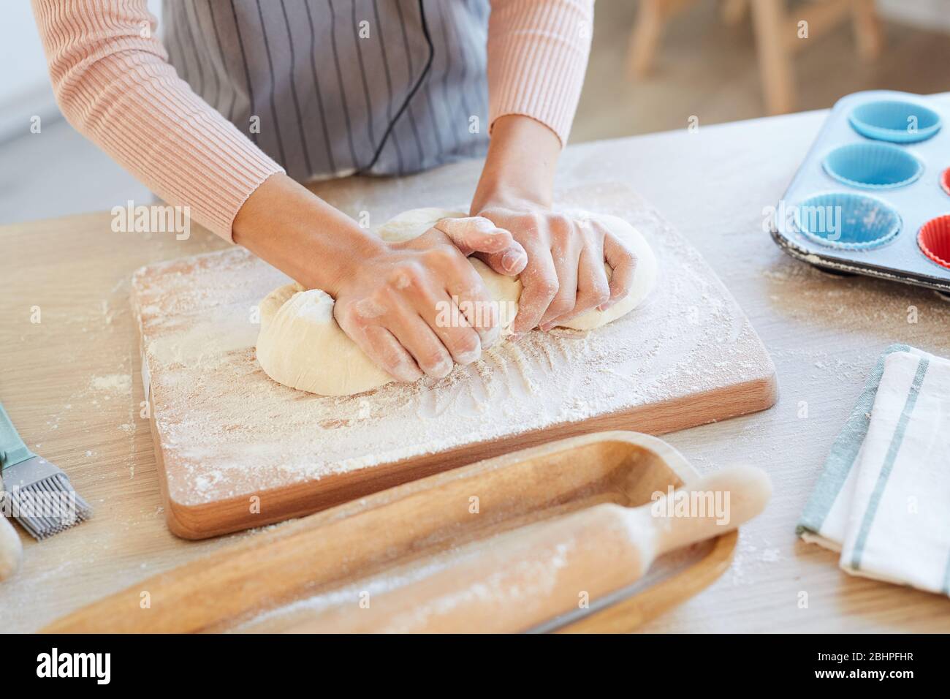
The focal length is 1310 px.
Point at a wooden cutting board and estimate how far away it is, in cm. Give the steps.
Position in the image: (422, 423)
Opposite edges: (151, 418), (759, 347)
Apparent size = √((759 − 151)² + (418 − 347)²) = 612 px
Actual size ≈ 40.1 cm
Distance = focal length × actual size ÷ apparent size = 1310 × 40.1 ÷ 612 = 85.8 cm
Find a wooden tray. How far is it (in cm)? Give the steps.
Position in the image: (416, 546)
Opposite edges: (50, 626), (692, 474)
Apparent size = √((692 − 50)² + (626 − 474)²) = 660 px
Actual size ≈ 37.6 cm
Distance = focal length × actual size ÷ apparent size = 1310 × 37.6 ÷ 660 = 74.6 cm
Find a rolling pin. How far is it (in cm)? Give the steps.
Position in the image: (553, 561)
Opposite edges: (291, 629), (769, 489)
Apparent size = √((769 − 291)² + (629 − 489)²) = 498 px
Actual size ≈ 27.0 cm
Distance = focal length × actual size ÷ apparent size = 1310 × 27.0 ÷ 498 = 71.0 cm
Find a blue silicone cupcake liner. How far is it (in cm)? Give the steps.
Position in the image: (846, 221)
Opposite edges: (795, 216), (899, 225)
Apparent size = √((899 − 795)² + (225 − 216)²) = 104 px
Actual size ≈ 7.7 cm
Distance = focal length × actual size ÷ apparent size = 1310 × 7.7 ÷ 104 = 97.0 cm
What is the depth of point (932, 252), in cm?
93.7
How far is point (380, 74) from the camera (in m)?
1.06
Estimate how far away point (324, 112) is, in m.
1.07
